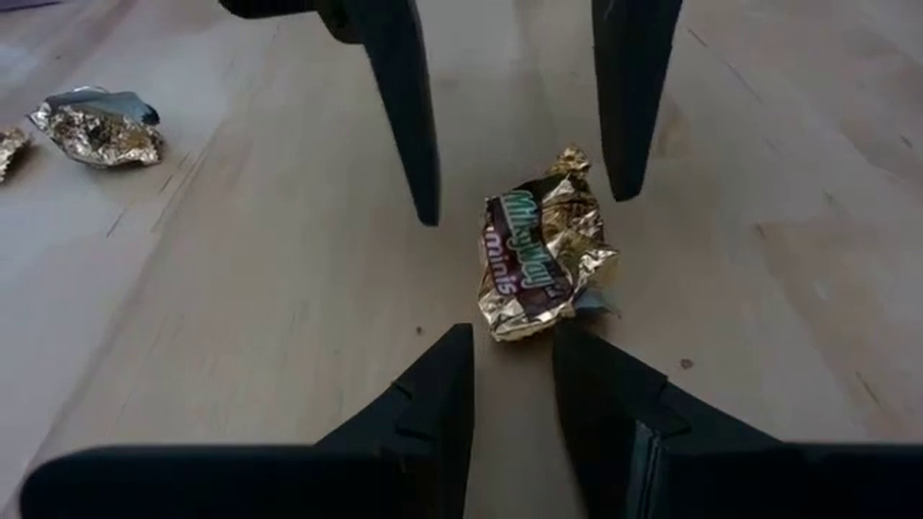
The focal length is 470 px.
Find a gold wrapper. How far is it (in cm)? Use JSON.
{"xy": [550, 260], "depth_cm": 11.1}
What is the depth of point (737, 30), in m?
0.207
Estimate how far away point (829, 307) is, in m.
0.113
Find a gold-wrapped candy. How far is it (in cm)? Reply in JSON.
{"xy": [97, 123], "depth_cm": 18.3}
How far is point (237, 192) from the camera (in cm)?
16.9
